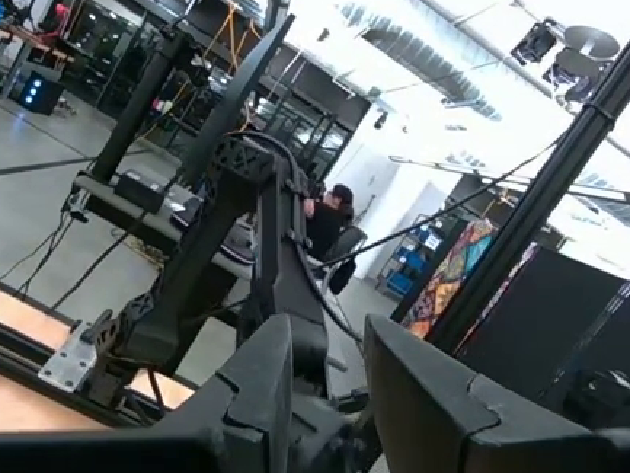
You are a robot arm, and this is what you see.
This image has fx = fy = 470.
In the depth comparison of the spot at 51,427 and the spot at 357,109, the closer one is the spot at 51,427.
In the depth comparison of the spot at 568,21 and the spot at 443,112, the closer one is the spot at 568,21.
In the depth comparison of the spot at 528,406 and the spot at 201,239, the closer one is the spot at 528,406.
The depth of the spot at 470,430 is 6.1 cm.
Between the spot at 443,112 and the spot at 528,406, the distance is 523.7 cm.
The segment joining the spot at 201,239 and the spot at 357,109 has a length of 455.8 cm.
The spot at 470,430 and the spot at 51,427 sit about 60.9 cm from each other.
